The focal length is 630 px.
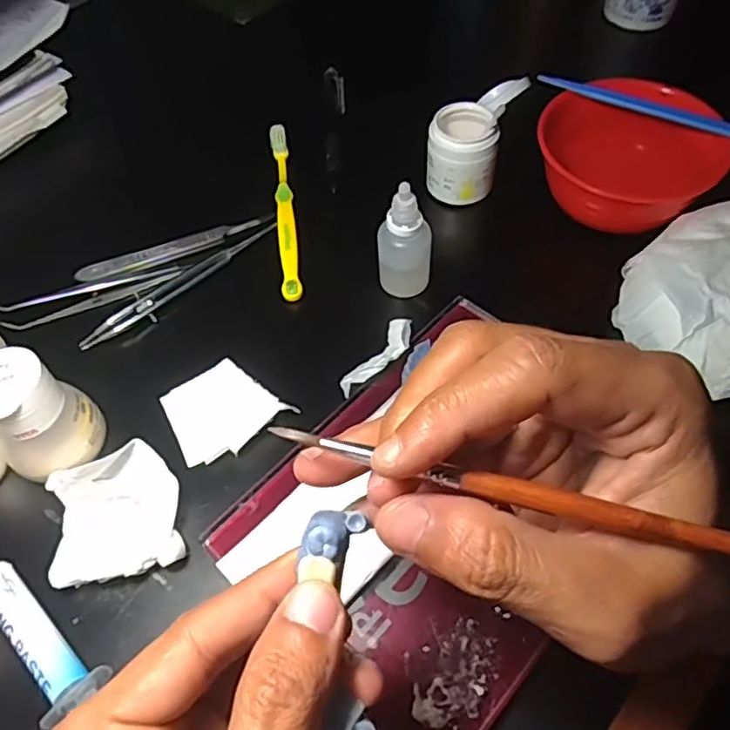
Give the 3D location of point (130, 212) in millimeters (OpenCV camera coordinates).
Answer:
(-226, -147, 603)

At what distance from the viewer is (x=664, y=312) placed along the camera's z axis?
0.335 m

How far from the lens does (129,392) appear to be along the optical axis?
38.7 centimetres

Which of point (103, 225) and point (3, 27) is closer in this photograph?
point (3, 27)

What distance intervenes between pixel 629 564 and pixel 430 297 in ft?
0.981

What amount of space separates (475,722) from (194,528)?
15.6 centimetres

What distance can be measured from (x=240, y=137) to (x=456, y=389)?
1.705 feet

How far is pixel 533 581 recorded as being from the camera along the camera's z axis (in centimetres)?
15.4

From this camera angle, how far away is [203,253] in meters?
0.407

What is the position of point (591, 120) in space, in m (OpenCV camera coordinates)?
(0.148, -0.160, 0.411)

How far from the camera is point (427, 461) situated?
0.156 m

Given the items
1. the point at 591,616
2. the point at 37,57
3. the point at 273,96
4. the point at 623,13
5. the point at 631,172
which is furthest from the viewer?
the point at 273,96

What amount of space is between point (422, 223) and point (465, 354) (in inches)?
7.56

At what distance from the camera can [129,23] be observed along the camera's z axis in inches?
22.01

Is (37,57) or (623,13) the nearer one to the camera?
(37,57)

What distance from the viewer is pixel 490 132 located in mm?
390

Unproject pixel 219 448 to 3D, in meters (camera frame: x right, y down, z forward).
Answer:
(-0.076, 0.043, 0.327)

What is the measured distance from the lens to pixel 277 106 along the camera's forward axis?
1.944ft

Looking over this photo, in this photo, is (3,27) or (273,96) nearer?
(3,27)

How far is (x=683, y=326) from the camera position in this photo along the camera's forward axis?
12.80 inches

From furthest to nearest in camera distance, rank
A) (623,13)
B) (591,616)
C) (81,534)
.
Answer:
(623,13) > (81,534) > (591,616)

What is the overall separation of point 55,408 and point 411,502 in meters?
0.218

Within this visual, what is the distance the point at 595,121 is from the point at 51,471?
1.275 feet
